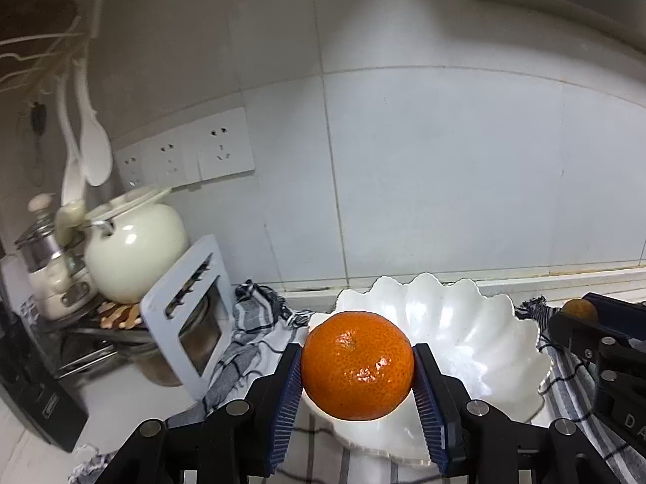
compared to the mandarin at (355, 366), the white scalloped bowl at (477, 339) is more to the right in this shot.
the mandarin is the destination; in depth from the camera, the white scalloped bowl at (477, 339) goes closer
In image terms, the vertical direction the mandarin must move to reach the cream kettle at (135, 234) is up.
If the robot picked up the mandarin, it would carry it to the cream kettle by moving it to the left in the frame.
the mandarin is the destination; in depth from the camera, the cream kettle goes closer
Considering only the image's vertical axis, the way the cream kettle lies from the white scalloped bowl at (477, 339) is up.
